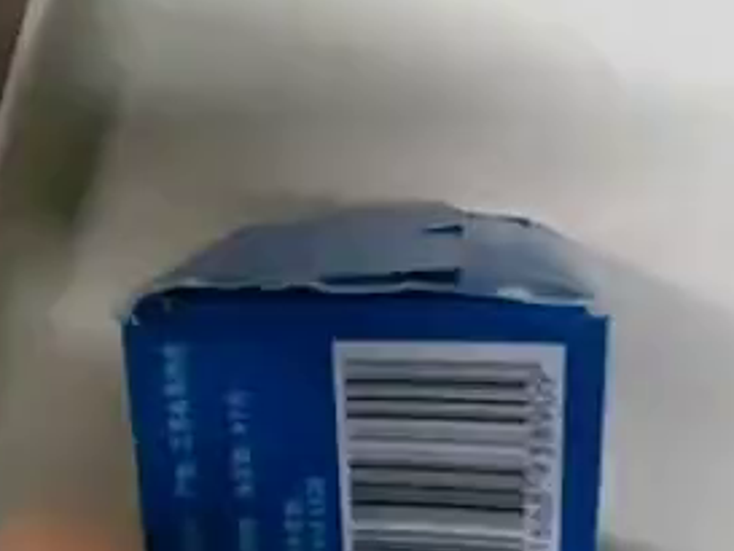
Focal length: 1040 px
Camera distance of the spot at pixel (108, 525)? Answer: 18.8 centimetres.
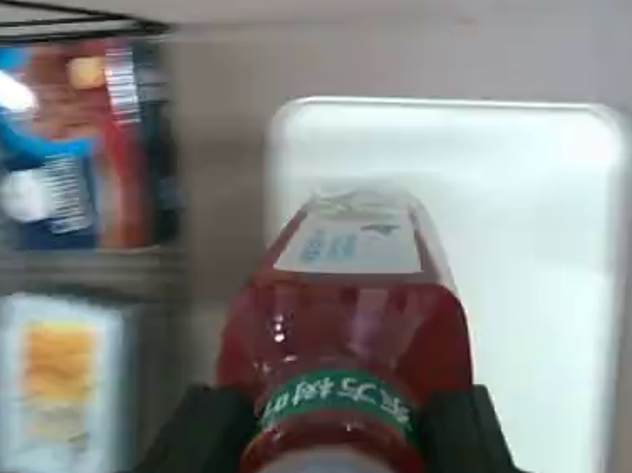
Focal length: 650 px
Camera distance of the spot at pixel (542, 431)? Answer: 50.3 centimetres.
